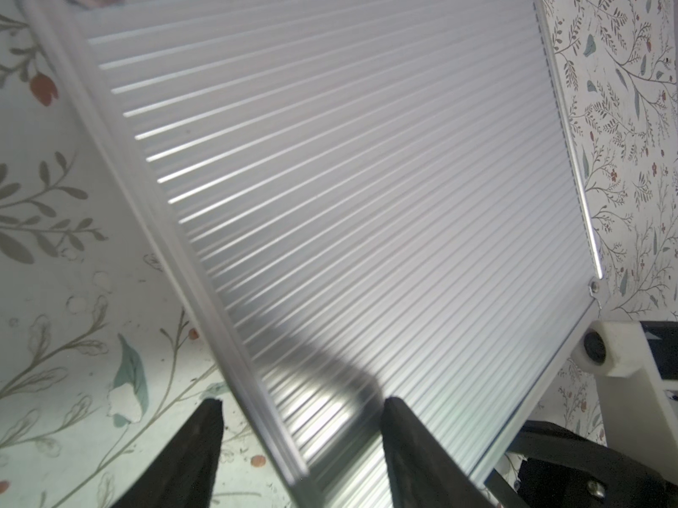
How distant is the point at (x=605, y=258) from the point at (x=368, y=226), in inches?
15.5 in or so.
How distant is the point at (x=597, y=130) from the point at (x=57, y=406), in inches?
19.6 in or so.
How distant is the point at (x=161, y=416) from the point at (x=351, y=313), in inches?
3.8 in or so.
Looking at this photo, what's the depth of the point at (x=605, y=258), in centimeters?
Its depth is about 35.6 cm.
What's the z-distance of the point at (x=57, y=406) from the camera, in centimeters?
9.6 cm.
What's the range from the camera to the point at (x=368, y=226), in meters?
Close to 0.091 m.
